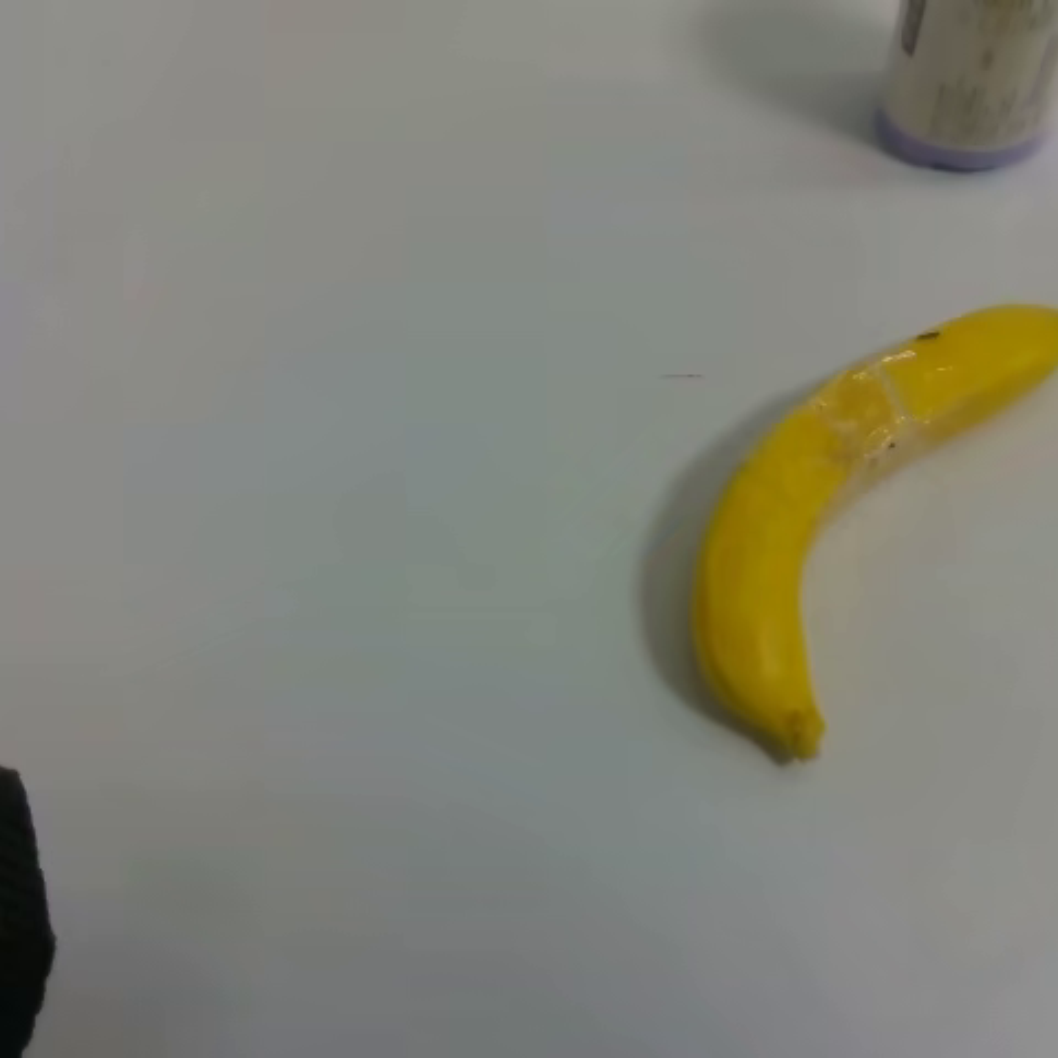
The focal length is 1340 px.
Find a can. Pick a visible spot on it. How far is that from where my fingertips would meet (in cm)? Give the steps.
Where the fingertips would meet: at (594, 844), depth ≈ 12.0 cm
Can: at (977, 84), depth ≈ 45.8 cm
Ahead = object depth - fingertip depth = 45.8 - 12.0 = 33.8 cm
Right of the fingertips ≈ 14.0 cm
Down from the fingertips ≈ -17.9 cm
Straight-line distance = sqrt(ahead^2 + right^2 + down^2) = sqrt(33.8^2 + 14.0^2 + (-17.9)^2) = 40.7 cm
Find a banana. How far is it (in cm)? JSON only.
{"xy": [836, 490], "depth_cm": 39.8}
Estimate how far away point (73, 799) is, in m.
0.370
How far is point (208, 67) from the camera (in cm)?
53.3
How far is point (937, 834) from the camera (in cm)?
36.2
